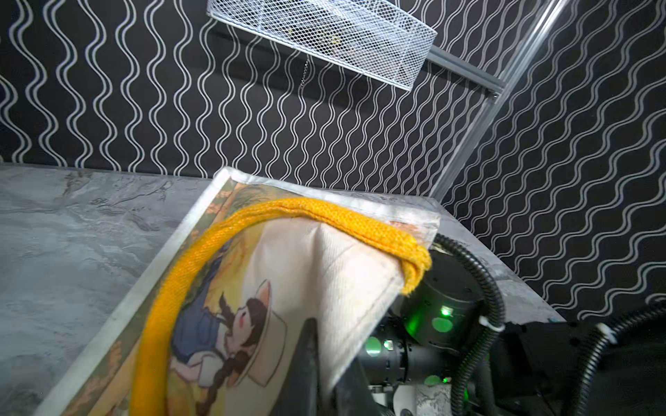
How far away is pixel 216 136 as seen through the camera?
1.711 feet

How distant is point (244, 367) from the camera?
10.3cm

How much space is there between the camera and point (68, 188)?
0.387 metres

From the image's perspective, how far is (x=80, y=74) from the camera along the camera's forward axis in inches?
15.39

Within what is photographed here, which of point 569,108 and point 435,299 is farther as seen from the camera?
point 569,108

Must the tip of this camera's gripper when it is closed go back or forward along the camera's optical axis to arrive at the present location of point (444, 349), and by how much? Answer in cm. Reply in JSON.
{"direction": "forward", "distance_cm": 10.0}

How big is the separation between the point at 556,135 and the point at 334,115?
0.569 metres

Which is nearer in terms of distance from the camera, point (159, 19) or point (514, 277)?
point (159, 19)

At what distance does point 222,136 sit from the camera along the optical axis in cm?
52.6

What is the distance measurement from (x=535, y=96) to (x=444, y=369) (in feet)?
2.476

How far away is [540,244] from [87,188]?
100.7 centimetres

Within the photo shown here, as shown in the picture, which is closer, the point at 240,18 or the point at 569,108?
the point at 240,18

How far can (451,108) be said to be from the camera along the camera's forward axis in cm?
72.8

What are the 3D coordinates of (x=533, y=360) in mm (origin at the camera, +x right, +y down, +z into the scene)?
(155, 116, 175)

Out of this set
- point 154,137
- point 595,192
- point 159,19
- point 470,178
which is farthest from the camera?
point 470,178

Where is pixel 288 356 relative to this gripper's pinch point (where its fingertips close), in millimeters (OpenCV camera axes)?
(-17, 11, 1)

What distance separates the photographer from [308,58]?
20.12 inches

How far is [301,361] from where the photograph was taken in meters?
0.068

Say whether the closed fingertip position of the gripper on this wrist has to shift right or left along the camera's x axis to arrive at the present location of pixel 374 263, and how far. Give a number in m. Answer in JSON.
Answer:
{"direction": "right", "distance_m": 0.018}

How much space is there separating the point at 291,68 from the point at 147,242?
41.2 cm

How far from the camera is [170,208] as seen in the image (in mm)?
426

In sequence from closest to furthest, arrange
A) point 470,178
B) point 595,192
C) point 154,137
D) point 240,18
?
point 240,18
point 154,137
point 595,192
point 470,178

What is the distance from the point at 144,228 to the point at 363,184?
0.566 meters

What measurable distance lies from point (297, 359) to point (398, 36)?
1.591ft

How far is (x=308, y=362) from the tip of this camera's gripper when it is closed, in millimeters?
29

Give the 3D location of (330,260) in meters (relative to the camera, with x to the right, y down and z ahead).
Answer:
(0.001, 0.024, 0.094)

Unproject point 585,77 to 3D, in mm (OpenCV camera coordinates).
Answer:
(610, -265, 549)
